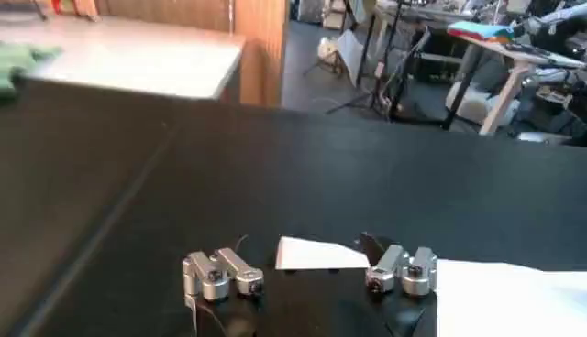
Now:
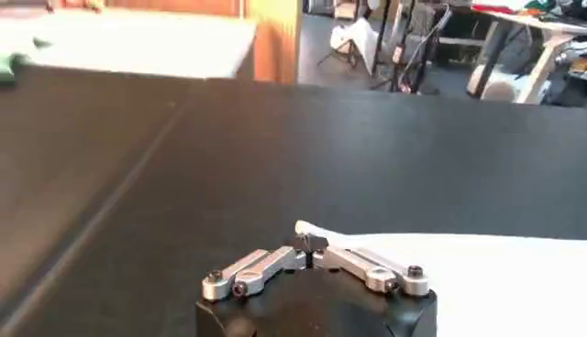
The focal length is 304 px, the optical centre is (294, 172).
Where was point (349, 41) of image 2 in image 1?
[335, 53]
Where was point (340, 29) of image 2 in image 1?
[327, 40]
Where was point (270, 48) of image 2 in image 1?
[256, 64]
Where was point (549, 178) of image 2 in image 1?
[483, 204]
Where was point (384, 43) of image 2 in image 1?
[369, 55]
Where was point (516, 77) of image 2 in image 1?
[489, 96]
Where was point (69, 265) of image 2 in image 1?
[81, 271]
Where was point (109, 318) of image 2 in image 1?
[117, 314]
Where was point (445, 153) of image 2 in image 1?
[401, 179]
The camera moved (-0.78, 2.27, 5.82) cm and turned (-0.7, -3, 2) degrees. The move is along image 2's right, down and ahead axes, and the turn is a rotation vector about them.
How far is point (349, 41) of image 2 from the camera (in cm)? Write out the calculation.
Same point in image 1: (335, 53)
Lens distortion: small
With the camera's turn undone = (335, 53) rotated by (0.7, 3, -2) degrees = (347, 46)
Disparity in y = 46 − 41 = 5 px, too small to triangulate
Depth ≈ 312.6 cm
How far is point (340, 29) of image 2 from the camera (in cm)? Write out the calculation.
Same point in image 1: (327, 40)
Lens distortion: small
With the camera's turn undone = (327, 40) rotated by (0.7, 3, -2) degrees = (339, 33)
Disparity in y = 33 − 29 = 4 px, too small to triangulate
Depth ≈ 363.2 cm
